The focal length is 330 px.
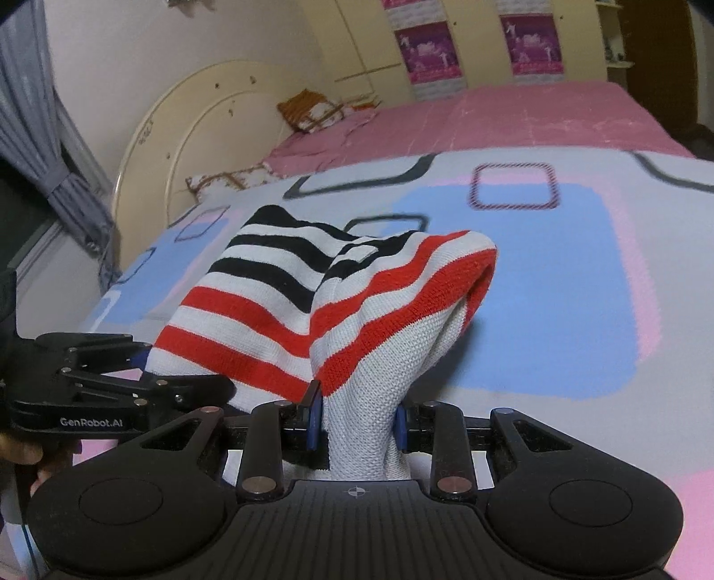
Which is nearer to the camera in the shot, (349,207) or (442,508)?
(442,508)

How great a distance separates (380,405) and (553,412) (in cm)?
13.2

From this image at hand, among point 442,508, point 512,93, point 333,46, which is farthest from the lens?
point 333,46

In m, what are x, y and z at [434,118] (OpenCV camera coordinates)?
(0.358, -0.894, 1.354)

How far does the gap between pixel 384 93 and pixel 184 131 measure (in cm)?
161.6

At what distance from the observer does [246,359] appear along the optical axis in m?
0.20

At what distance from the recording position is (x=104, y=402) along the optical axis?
120mm

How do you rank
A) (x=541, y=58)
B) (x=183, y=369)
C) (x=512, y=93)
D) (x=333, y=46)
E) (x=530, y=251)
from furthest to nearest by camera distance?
1. (x=333, y=46)
2. (x=541, y=58)
3. (x=512, y=93)
4. (x=530, y=251)
5. (x=183, y=369)

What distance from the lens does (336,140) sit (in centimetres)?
152.9

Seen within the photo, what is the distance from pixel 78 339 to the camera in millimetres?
182

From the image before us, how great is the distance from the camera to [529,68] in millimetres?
1603

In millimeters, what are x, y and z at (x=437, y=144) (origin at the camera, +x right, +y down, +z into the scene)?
(289, -598, 1086)

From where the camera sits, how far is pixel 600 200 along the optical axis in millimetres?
278

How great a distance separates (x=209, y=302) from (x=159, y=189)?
1.16 metres

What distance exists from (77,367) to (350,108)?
81.91 inches

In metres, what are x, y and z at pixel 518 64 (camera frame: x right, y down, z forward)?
(1.082, -1.650, 1.608)

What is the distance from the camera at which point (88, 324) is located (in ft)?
1.61

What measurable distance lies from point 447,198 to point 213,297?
0.28m

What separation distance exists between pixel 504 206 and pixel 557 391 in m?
0.22

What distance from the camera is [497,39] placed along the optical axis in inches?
60.00

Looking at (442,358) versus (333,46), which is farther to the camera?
(333,46)

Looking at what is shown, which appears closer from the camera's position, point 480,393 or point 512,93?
point 480,393

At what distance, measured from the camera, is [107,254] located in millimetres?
871
